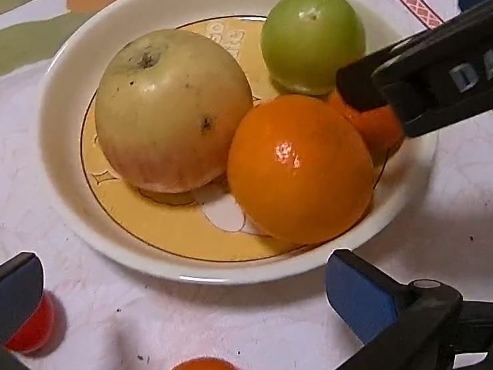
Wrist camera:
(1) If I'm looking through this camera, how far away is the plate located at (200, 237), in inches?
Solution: The camera is 8.7 inches from the plate located at (200, 237).
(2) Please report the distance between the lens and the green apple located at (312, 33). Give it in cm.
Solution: Maybe 22.7 centimetres.
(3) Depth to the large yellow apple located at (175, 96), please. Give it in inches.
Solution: 7.7 inches from the camera.
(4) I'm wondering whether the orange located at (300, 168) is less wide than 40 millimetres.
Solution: no
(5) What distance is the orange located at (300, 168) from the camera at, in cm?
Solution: Roughly 17.9 centimetres from the viewpoint.
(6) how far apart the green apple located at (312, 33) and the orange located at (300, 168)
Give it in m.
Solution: Somewhere around 0.080 metres.
